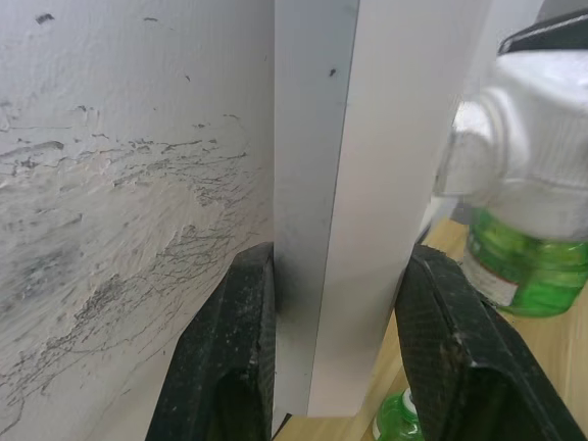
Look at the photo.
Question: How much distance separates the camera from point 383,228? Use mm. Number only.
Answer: 76

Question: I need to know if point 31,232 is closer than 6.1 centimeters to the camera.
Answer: Nope

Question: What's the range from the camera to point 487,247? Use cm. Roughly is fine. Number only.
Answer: 13

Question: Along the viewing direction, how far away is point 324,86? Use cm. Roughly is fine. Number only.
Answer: 6

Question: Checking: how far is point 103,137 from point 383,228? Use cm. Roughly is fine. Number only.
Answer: 7

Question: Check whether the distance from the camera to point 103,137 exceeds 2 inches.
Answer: Yep

